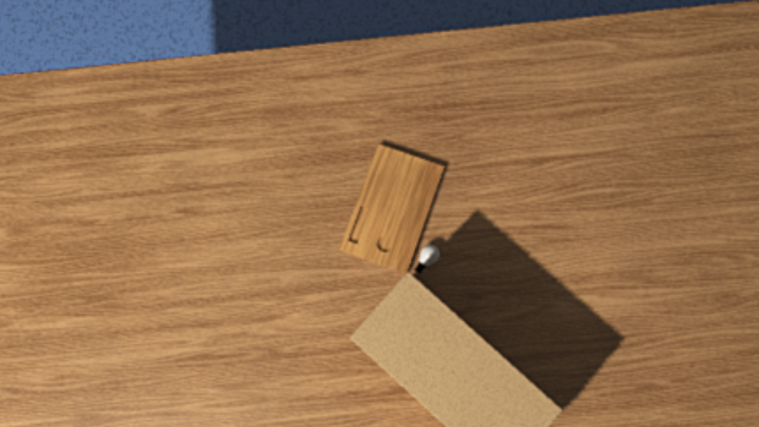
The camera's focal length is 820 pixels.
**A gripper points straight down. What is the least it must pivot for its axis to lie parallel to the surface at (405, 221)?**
90 degrees

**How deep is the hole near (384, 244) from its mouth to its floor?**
0.4 cm

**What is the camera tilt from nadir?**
8 degrees

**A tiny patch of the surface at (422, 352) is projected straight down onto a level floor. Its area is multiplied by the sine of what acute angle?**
90 degrees

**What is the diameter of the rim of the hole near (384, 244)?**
1.9 cm

